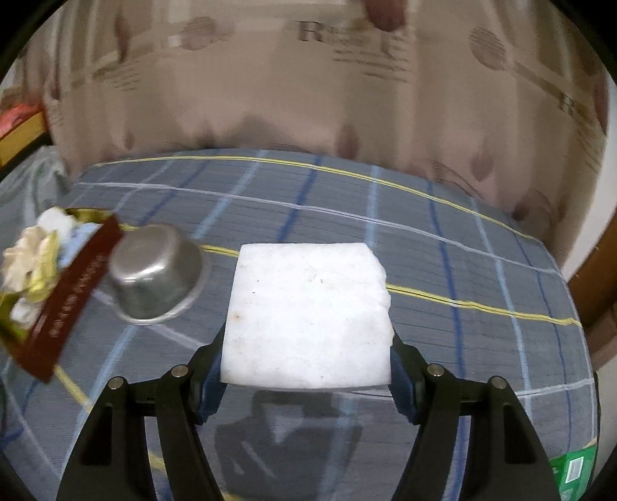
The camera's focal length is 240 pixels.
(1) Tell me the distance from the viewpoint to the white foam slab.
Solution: 3.8 in
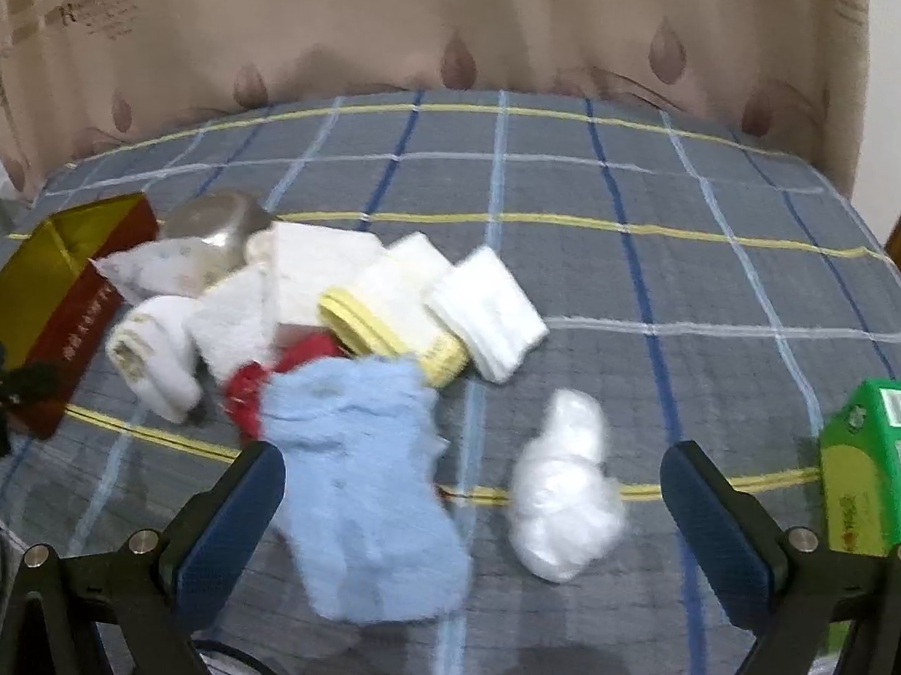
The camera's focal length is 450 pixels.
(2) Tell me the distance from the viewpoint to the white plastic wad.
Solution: 6.3 in
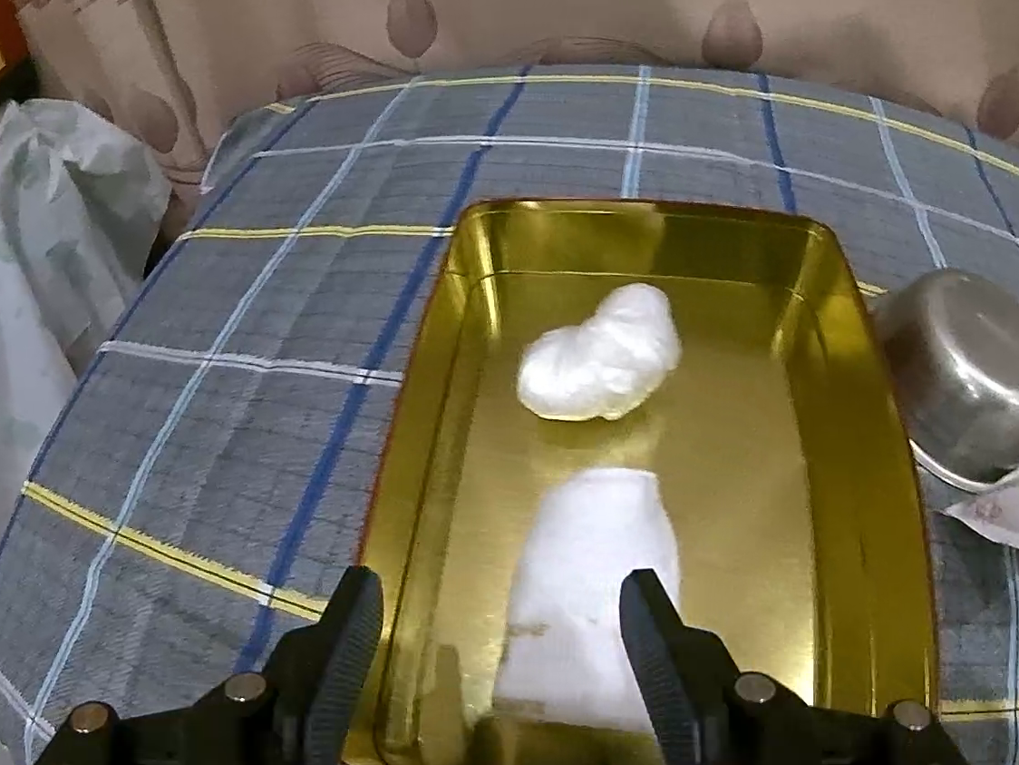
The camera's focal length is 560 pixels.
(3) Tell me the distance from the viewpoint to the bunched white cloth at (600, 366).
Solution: 7.9 in
